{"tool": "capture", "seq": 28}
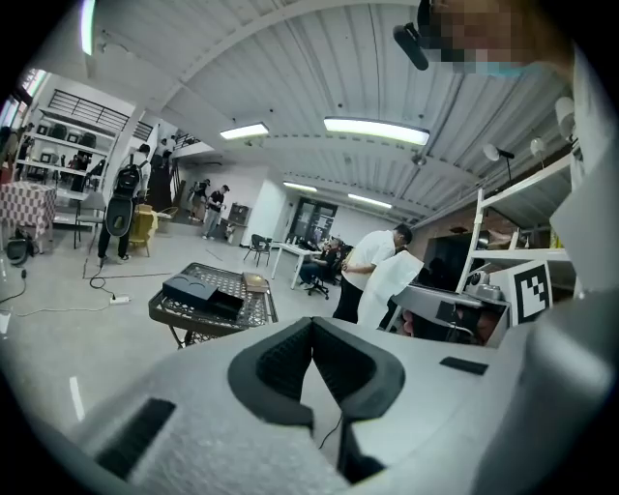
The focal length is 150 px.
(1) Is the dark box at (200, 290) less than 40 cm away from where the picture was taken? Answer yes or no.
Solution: No
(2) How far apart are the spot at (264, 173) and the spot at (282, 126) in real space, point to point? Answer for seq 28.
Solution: 223 cm
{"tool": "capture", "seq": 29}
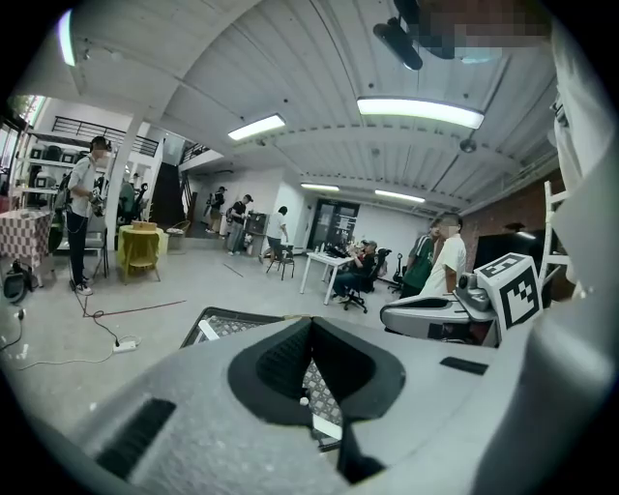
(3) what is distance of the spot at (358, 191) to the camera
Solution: 421 cm
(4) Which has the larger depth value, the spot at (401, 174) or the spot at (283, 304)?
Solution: The spot at (401, 174)
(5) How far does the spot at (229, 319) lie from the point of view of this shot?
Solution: 62 cm
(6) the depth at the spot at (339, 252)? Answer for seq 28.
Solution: 289 cm
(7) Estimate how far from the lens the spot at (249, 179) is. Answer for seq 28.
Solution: 448 cm
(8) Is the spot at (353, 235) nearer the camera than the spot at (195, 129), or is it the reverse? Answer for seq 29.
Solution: The spot at (195, 129)
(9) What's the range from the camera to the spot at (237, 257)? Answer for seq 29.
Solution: 364 cm
